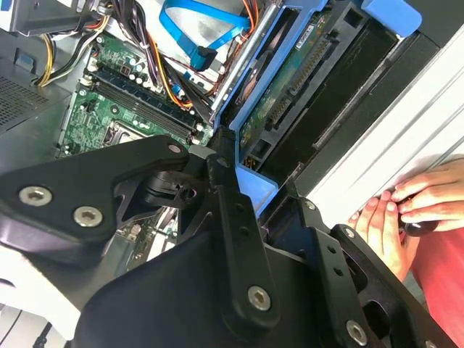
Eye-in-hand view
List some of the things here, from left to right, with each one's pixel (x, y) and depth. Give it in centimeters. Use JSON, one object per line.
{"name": "green motherboard", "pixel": [120, 104], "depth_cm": 36.5}
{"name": "multicolored wire bundle", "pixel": [130, 15], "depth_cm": 25.5}
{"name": "blue flat cable", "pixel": [198, 60], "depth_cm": 16.8}

